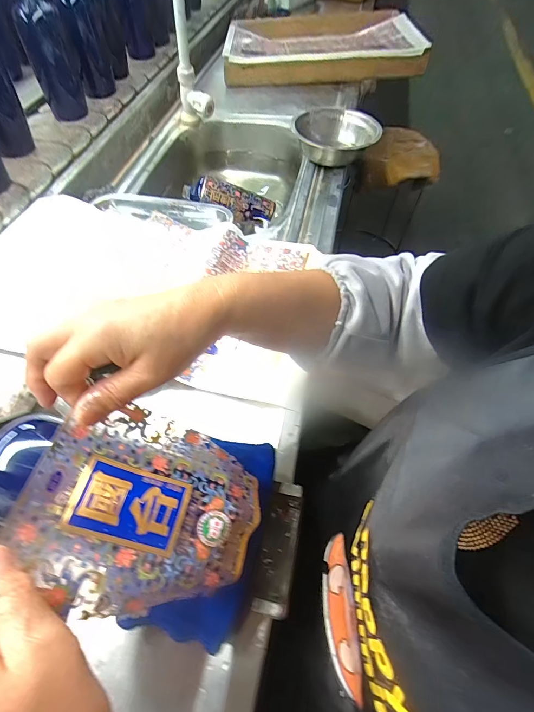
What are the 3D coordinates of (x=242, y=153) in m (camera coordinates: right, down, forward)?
(-0.067, -0.499, 0.918)

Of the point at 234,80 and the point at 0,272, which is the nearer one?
the point at 0,272

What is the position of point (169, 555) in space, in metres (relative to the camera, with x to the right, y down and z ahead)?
(-0.062, 0.126, 0.199)

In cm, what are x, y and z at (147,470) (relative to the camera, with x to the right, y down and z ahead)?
(-8.1, 7.9, 22.0)

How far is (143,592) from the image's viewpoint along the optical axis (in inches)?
7.37

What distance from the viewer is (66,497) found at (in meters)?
0.191

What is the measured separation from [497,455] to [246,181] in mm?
900

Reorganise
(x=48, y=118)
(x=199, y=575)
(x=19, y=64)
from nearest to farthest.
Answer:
(x=199, y=575), (x=48, y=118), (x=19, y=64)

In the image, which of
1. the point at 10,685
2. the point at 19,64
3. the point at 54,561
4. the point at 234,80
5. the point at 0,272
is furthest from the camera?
the point at 234,80

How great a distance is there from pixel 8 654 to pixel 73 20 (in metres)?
1.103

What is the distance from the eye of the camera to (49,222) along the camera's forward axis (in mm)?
577

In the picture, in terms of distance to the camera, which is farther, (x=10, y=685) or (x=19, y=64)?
(x=19, y=64)

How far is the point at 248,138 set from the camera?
936 mm

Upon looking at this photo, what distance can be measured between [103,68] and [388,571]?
1.162m

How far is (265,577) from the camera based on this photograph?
270 millimetres

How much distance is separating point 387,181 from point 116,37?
90.8cm

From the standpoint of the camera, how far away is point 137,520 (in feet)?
0.651

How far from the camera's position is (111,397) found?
0.208 m

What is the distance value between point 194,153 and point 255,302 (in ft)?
2.577

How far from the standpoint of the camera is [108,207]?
0.614m

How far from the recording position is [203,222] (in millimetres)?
590

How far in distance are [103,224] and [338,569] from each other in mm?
622

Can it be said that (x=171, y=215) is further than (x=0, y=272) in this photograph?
Yes
